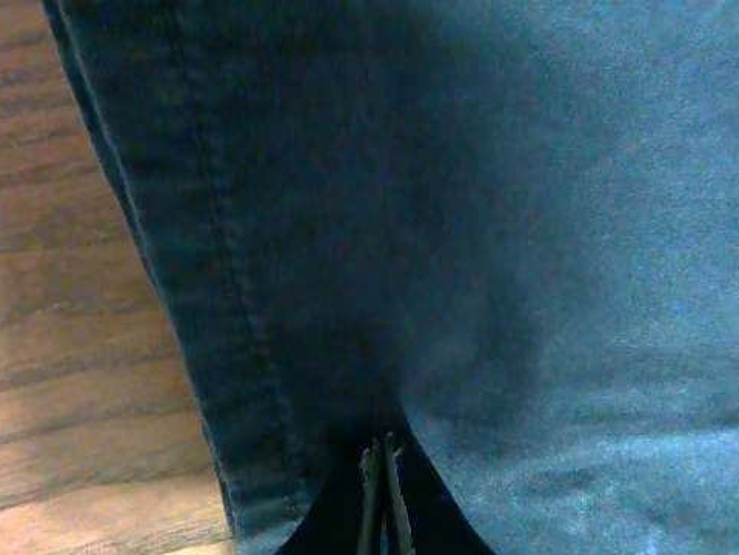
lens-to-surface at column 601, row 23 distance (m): 0.08
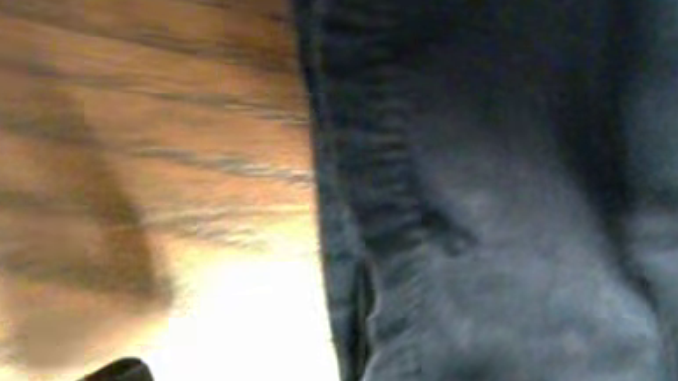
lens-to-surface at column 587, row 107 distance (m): 0.12
